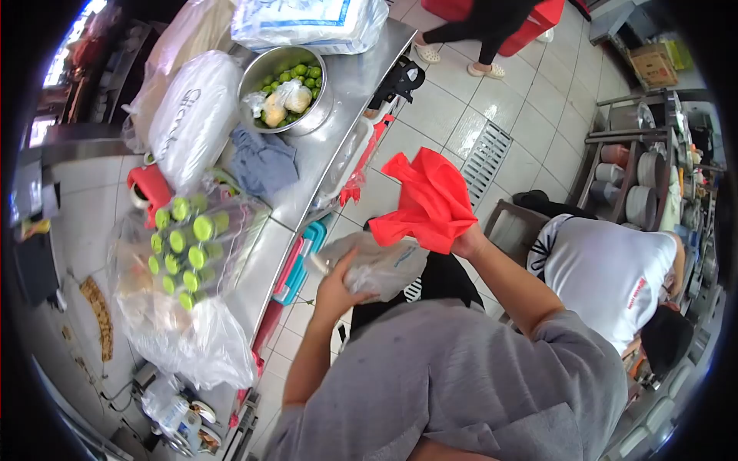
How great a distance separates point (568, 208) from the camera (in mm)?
1148

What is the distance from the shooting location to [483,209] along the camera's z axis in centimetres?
124.3

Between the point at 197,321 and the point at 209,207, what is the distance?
1.110 feet

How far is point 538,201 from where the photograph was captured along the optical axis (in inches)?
46.18

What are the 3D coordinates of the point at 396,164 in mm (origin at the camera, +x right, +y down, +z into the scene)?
(39, -112, 392)

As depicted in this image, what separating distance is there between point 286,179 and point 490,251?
0.424m

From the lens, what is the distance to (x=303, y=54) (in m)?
0.389

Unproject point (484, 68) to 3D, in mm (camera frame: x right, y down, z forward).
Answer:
(618, -904, 983)

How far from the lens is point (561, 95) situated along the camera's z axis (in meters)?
1.011

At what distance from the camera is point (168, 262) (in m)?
0.328

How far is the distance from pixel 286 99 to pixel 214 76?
159 mm

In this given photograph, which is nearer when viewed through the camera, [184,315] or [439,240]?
[439,240]

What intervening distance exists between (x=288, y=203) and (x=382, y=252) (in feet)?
0.791

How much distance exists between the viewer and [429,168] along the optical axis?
0.361 meters

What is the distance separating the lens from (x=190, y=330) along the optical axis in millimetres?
459

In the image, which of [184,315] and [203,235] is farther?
[184,315]

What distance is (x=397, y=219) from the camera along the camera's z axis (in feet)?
1.251

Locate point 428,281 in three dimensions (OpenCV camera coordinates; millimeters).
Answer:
(171, 160, 721)

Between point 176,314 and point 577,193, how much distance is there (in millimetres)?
2039

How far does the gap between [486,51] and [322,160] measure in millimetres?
1096
